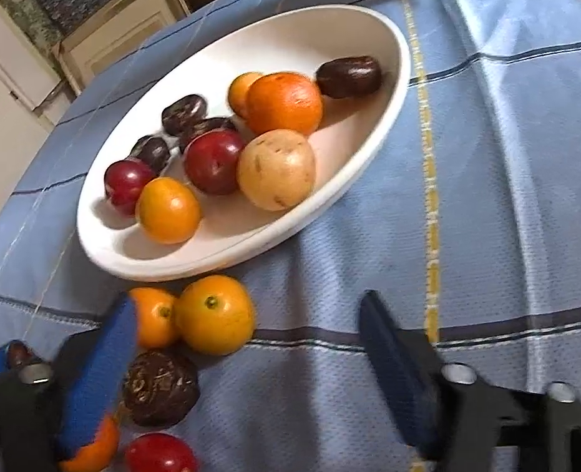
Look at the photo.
In camera coordinates, point (413,137) has a depth of 20.2 cm.
Measured from the camera, point (129,124) is 31.7 cm away.
The segment joining point (83,3) and point (248,390) has a length of 164.1 cm.
From where the picture was taken, point (248,390) is about 16.1 cm away.
Of the pair point (83,3) and point (281,50), the one farther out is point (83,3).
Along the camera's viewing axis, point (468,177) is 17.1 cm out.
From where the picture was taken, point (33,33) is about 117.8 cm away.
